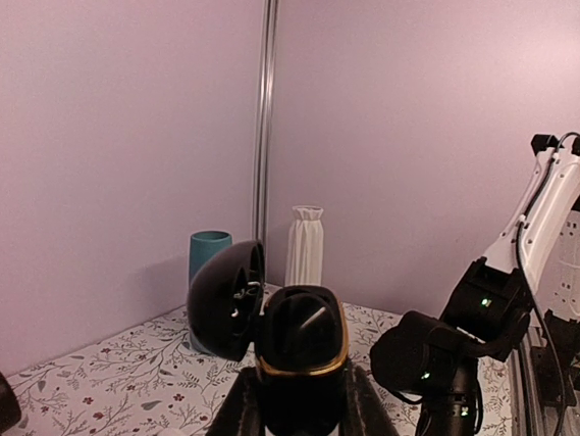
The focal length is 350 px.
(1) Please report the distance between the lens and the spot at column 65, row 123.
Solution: 47.6 centimeters
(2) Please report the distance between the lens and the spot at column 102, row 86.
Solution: 52.3 centimeters
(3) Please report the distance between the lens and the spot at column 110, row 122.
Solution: 55.3 centimeters
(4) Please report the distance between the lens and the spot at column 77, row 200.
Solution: 52.1 centimeters
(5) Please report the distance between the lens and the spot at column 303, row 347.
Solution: 7.1 centimeters
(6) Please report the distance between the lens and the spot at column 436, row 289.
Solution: 77.6 centimeters
